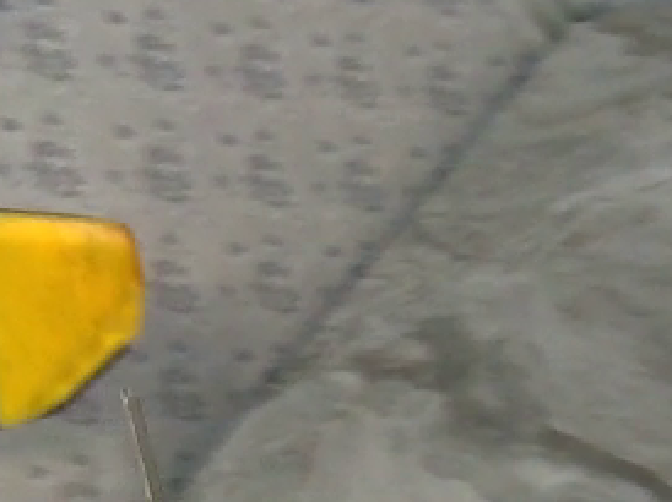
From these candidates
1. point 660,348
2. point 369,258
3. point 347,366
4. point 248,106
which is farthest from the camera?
point 369,258

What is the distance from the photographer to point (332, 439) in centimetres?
61.6

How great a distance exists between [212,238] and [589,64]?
1.046ft

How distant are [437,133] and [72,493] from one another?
0.432m

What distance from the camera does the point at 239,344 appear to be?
0.773m

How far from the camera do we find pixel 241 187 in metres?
0.770

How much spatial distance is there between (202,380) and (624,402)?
375 millimetres

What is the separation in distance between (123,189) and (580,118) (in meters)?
0.337

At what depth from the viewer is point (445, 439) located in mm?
541

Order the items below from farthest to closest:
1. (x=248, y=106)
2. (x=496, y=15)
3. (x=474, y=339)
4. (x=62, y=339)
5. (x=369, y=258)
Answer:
(x=496, y=15) → (x=369, y=258) → (x=248, y=106) → (x=474, y=339) → (x=62, y=339)

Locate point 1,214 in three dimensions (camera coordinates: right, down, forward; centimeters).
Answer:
(-8.3, -0.9, 23.0)

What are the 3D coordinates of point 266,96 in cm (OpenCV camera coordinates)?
(-5.8, -12.5, 77.7)

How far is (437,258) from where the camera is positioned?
27.59 inches

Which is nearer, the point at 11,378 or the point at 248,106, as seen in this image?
the point at 11,378

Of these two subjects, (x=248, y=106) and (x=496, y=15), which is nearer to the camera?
(x=248, y=106)

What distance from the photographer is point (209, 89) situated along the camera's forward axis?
75.3 cm

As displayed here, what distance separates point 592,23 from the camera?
2.708 feet

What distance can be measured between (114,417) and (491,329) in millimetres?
306

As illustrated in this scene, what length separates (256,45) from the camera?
0.772 metres

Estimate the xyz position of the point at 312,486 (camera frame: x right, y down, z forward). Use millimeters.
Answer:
(-15, 144, 590)

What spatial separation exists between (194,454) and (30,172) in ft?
0.847

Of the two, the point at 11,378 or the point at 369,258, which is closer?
the point at 11,378

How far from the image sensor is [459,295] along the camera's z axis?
64.5 centimetres
